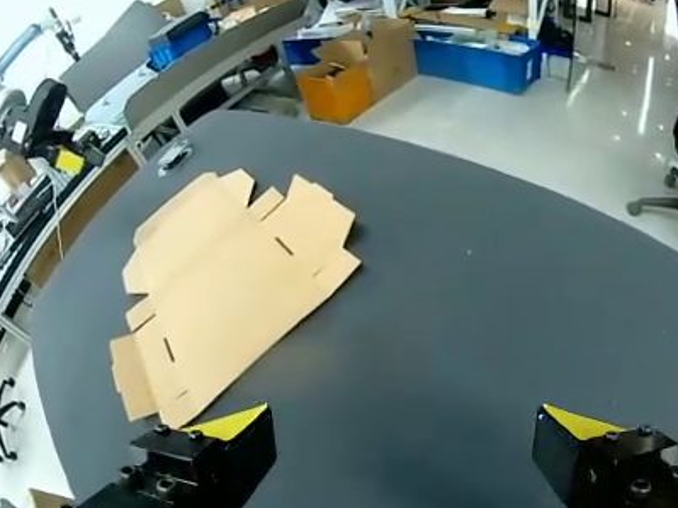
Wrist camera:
- How much distance separates the camera from the surface at (x=497, y=141)? No need to be exact.
- It's about 1.58 m away.
- Tell me whether the box @ (x=226, y=289) is closer to the camera than the surface at (x=206, y=118). (Y/N)
- Y
- Depth to the surface at (x=327, y=65), please. No need to be exact.
- Somewhere near 2.05 m.
- Estimate the real-world distance between the surface at (x=327, y=65) and the box @ (x=226, y=289). No need to be exact.
- Best guess: 2.04 m.
- Say whether the surface at (x=668, y=145) is located less than 3 m from the camera that shot this. (Y/N)
- Y
- From the camera's point of view, is the surface at (x=602, y=474) or the surface at (x=398, y=276) farther away?
- That would be the surface at (x=398, y=276).
- What depth would a depth sensor at the camera report for the surface at (x=262, y=67)? No need to be exact.
- 2.66 m.
